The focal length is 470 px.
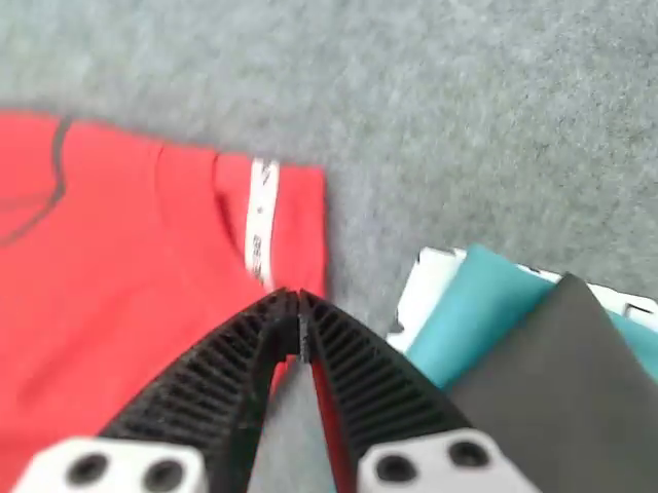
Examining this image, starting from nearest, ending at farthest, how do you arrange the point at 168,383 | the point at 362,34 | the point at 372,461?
the point at 372,461 < the point at 168,383 < the point at 362,34

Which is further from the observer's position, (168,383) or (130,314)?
(130,314)

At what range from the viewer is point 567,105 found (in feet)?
0.656

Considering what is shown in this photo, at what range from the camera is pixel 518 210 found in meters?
0.205

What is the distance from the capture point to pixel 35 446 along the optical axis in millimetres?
206

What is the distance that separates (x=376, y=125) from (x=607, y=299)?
12.3 cm

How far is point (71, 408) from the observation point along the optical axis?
204 mm

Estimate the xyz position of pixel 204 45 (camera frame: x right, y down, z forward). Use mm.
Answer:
(-47, -78, 186)

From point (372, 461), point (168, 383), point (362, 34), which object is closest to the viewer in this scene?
point (372, 461)

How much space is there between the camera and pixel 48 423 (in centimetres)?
20.5

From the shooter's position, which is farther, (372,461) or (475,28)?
(475,28)

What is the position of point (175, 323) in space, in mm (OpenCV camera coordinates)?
(-64, 35, 202)

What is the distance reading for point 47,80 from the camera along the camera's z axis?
18.4 centimetres

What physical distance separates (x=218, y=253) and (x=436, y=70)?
11.8 cm

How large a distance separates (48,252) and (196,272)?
0.061 metres

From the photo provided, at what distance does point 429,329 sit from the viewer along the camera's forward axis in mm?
185

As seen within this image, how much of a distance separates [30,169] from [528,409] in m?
0.208

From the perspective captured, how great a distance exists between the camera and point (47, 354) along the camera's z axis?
200 mm

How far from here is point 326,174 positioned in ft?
0.646

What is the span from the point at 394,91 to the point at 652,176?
122mm

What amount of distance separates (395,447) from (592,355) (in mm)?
118

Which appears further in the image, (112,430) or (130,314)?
(130,314)

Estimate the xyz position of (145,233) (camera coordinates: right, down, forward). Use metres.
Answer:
(-0.074, -0.004, 0.195)
